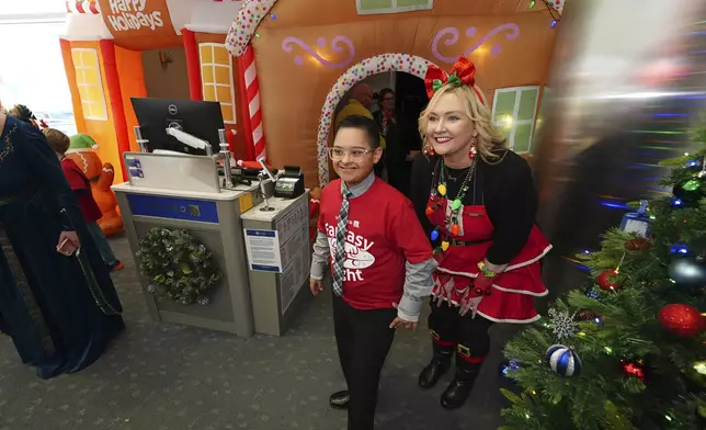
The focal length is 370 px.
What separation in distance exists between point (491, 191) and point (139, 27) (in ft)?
13.3

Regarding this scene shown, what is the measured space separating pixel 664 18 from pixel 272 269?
2.31m

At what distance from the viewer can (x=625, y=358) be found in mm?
971

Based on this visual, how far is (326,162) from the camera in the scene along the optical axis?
3.37 meters

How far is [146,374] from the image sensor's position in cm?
232

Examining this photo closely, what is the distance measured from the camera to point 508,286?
173 cm

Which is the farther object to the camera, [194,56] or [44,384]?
[194,56]

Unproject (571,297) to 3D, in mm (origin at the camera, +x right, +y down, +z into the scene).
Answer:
(644, 244, 1098)

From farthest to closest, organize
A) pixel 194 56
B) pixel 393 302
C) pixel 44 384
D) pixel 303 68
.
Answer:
pixel 194 56, pixel 303 68, pixel 44 384, pixel 393 302

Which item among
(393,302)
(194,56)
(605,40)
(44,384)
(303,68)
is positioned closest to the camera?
(393,302)

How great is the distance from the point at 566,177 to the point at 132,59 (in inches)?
191

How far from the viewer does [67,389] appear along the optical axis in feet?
7.26

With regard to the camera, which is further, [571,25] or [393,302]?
[571,25]

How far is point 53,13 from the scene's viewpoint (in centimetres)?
478

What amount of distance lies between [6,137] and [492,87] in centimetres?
307

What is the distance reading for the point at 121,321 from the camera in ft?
8.87

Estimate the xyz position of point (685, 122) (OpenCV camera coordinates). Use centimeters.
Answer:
(130, -36, 145)

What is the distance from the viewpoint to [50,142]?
9.50 ft

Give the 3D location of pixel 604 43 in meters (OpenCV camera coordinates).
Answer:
(1.28, -0.87, 1.89)

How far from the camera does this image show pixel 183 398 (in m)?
2.15

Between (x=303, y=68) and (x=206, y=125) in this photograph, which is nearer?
(x=206, y=125)

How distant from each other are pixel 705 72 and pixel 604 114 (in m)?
0.53

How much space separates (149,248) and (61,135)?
4.73 ft
